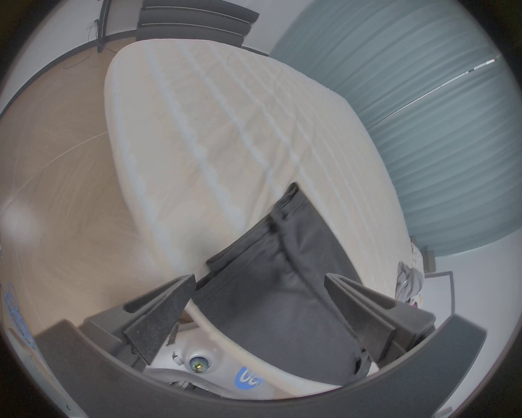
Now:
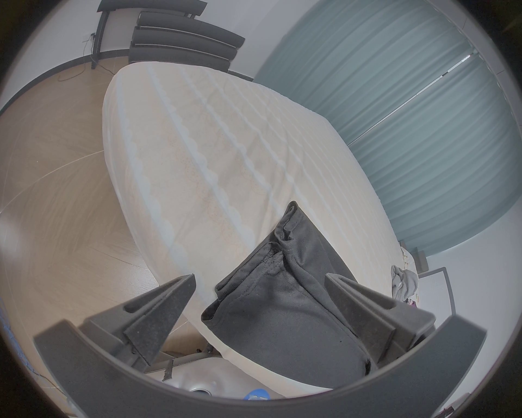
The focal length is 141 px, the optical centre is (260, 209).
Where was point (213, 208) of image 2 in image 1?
[200, 185]
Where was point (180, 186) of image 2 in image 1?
[166, 163]
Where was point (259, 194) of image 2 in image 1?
[255, 172]
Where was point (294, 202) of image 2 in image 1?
[295, 184]
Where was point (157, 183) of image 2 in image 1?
[143, 160]
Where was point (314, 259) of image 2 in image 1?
[312, 248]
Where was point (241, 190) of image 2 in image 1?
[234, 167]
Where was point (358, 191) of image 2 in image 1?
[373, 178]
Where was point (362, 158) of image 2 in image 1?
[381, 143]
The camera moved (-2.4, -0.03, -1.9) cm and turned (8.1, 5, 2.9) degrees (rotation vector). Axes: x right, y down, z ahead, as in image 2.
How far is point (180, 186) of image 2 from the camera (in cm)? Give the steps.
In image 1: (166, 163)
Lens distortion: too large to triangulate
Estimated depth: about 14.5 cm
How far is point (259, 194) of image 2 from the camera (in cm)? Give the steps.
In image 1: (255, 172)
Lens distortion: small
Without the rotation = (255, 172) rotated by (-8.1, -5, -2.9) degrees = (242, 193)
Parallax in x = 242 - 259 = -17 px
Pixels from centre = 242 - 260 = -18 px
Depth = (focal length * move right - pixels from centre * move ahead) / parallax = (141 * (-2.4) - (-18) * (-1.9)) / (-17) = (-338.4 - 34.2) / (-17) = -372.6 / (-17) = 21.9 cm
